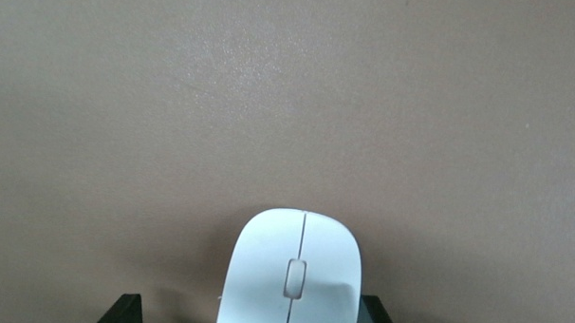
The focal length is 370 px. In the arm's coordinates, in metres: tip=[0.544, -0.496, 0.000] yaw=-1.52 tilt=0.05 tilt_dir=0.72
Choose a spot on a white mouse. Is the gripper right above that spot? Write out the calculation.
White mouse: at (291, 304)
Going straight down, the gripper lands at: (251, 303)
Gap right in the image: about 0.017 m
Gap up in the image: about 0.004 m
Image right, in the arm's axes = (cos(yaw), sin(yaw)) = (cos(-1.52), sin(-1.52)) = (0.051, -0.999)
Image up, in the arm's axes = (-sin(yaw), cos(yaw)) = (0.999, 0.051)
Move = gap right * image right + gap up * image up = 0.017 * (0.051, -0.999) + 0.004 * (0.999, 0.051) = (0.005, -0.017) m
Target = tip + move = (0.544, -0.496) + (0.005, -0.017) = (0.549, -0.513) m
Distance to move = sqrt(0.005^2 + (-0.017)^2) = 0.018 m
Lined up (within 0.02 m)? 0.018 < 0.02, so yes
